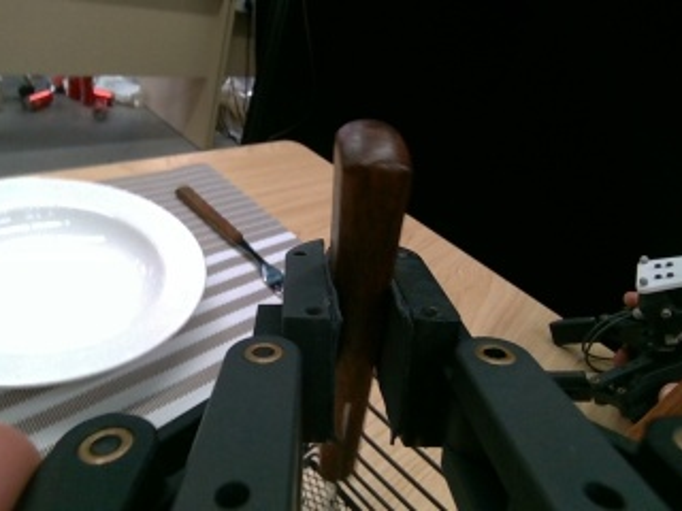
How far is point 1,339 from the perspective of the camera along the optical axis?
0.899ft

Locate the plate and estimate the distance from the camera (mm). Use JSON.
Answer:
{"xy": [18, 277], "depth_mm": 317}

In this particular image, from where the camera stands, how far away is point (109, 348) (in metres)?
0.267

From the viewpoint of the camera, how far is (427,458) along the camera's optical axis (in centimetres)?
30.1

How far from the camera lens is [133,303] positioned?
13.03 inches

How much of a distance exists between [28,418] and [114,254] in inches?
5.77

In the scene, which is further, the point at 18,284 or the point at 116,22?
the point at 116,22

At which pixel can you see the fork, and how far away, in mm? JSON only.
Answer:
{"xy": [231, 235], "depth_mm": 431}

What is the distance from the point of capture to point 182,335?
0.331 metres

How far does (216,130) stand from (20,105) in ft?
2.716

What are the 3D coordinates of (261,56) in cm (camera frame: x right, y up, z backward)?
(-26.1, 65.0, -149.3)

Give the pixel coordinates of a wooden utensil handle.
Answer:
[369, 245]

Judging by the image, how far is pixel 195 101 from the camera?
1.974 m

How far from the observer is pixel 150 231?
36.5 cm

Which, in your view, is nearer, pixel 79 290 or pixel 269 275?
pixel 79 290

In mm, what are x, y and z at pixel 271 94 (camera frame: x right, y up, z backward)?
(-233, 540, -1539)

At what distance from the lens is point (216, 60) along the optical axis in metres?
1.813

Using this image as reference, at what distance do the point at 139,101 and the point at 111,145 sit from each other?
1.589 feet

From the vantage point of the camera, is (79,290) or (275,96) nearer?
(79,290)

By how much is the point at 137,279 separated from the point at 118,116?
6.654 ft
